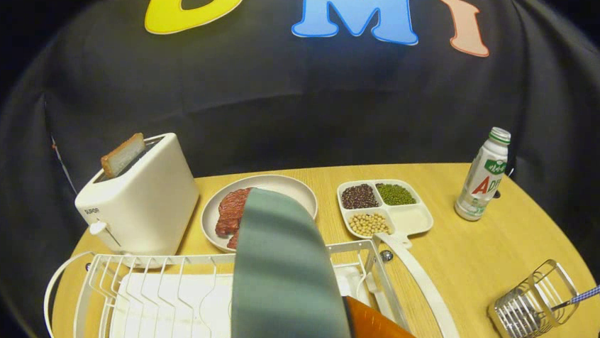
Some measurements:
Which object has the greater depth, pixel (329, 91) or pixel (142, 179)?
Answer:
pixel (329, 91)
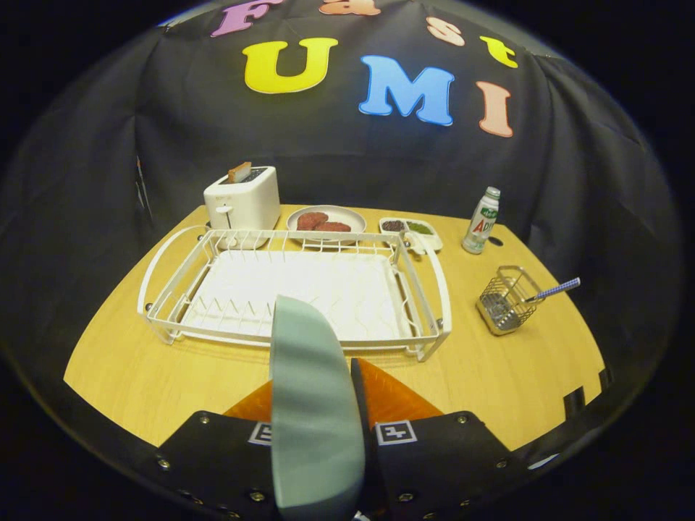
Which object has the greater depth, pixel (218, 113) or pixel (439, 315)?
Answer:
pixel (218, 113)
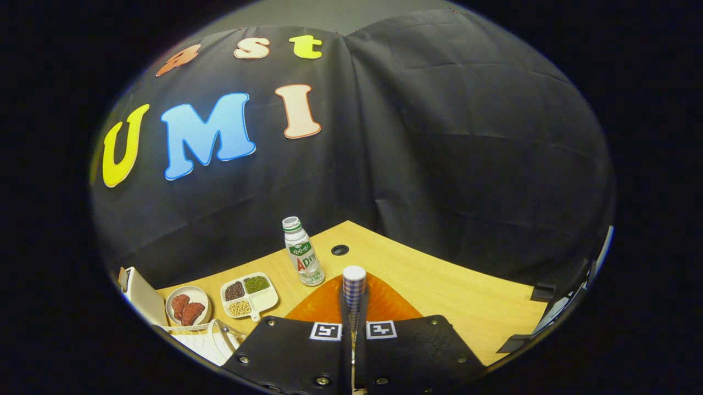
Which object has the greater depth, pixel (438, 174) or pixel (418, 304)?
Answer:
pixel (438, 174)
